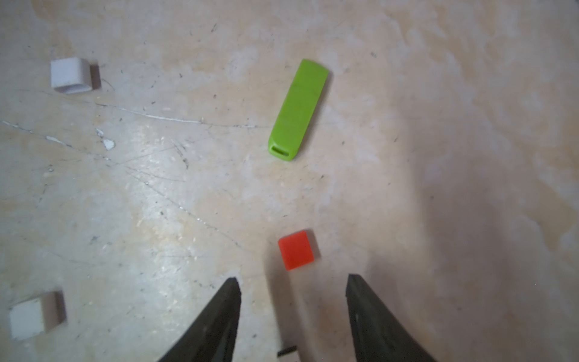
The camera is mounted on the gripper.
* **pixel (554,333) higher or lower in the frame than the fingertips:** Lower.
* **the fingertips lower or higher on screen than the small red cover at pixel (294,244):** Lower.
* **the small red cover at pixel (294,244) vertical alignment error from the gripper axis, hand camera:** 0.4 cm up.
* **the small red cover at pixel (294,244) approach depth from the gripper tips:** 2.6 cm.
